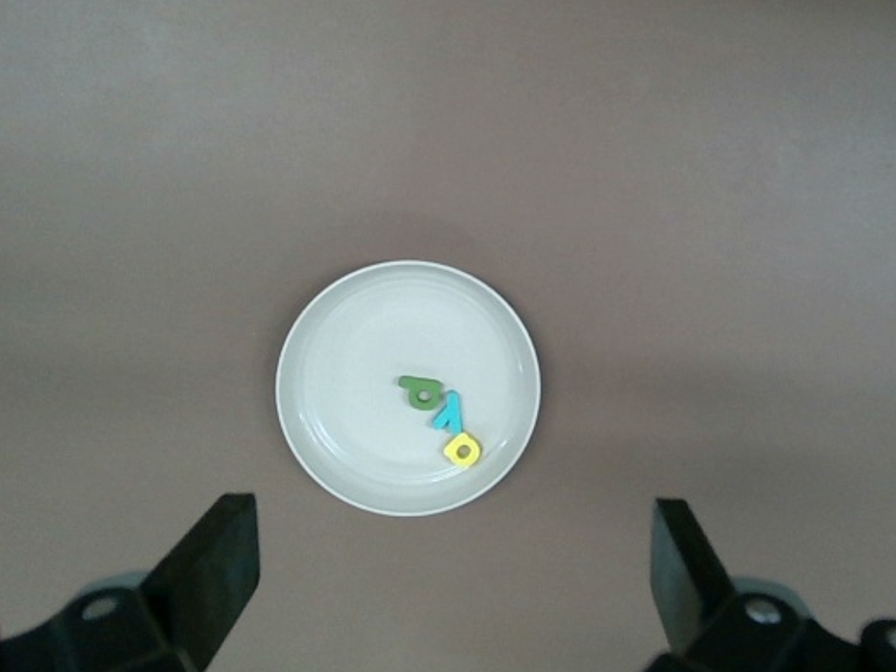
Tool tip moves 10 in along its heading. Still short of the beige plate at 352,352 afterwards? Yes
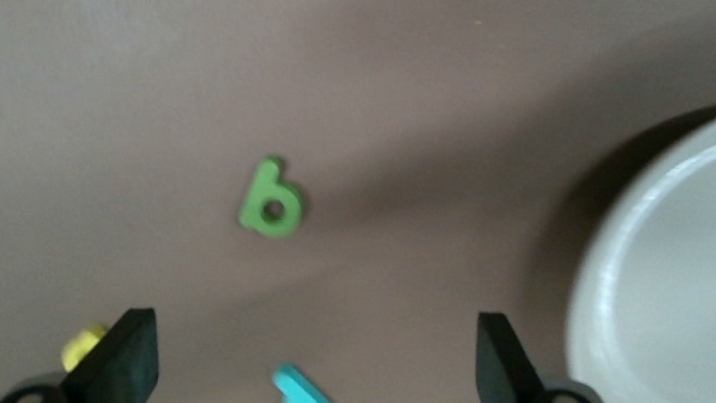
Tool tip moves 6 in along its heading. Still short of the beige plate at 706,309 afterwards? No
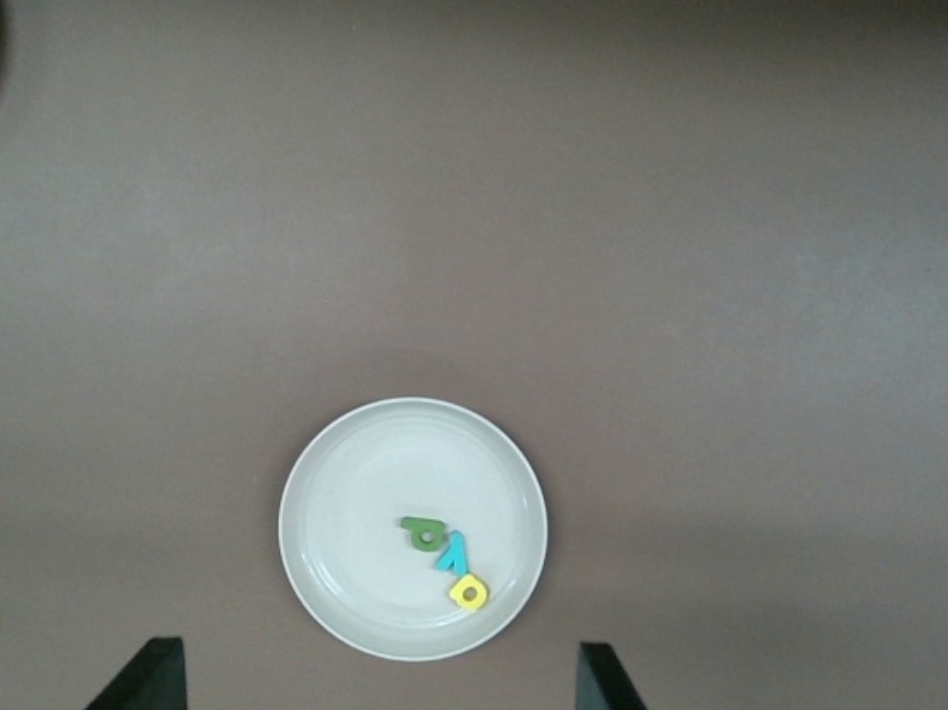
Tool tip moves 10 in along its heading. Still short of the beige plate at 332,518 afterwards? Yes
